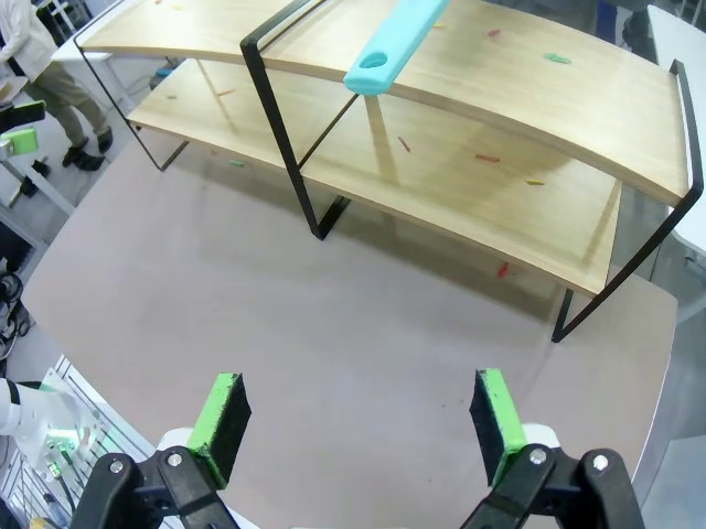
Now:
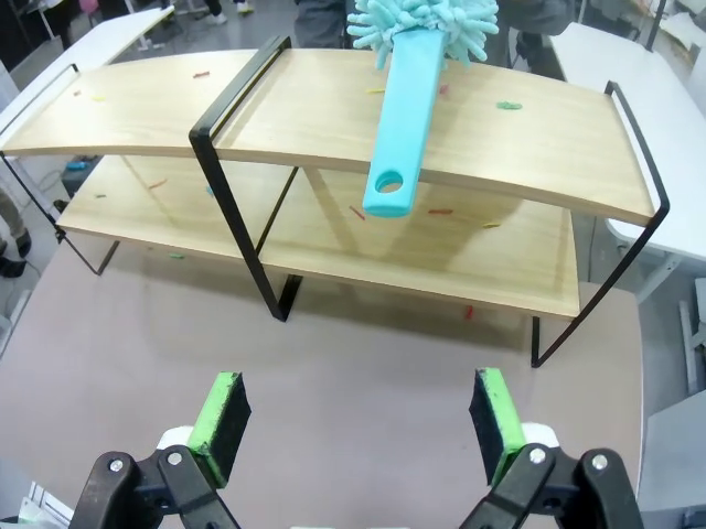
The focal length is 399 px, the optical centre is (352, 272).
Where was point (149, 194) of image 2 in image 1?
[216, 100]
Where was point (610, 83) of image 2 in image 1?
[676, 61]
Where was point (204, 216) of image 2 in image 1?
[262, 126]
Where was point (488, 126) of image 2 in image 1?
[529, 72]
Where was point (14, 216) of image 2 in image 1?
[96, 114]
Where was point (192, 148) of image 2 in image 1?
[242, 55]
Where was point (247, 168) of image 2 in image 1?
[312, 88]
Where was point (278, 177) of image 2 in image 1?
[336, 100]
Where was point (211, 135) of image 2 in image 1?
[261, 45]
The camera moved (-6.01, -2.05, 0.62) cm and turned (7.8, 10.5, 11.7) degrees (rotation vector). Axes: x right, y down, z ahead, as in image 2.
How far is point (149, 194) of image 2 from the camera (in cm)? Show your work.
Same point in image 1: (216, 100)
Lens distortion: too large to triangulate
Depth by eye ≈ 57.1 cm
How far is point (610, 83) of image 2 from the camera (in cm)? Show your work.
Same point in image 1: (676, 61)
Lens distortion: too large to triangulate
Depth by eye ≈ 34.9 cm
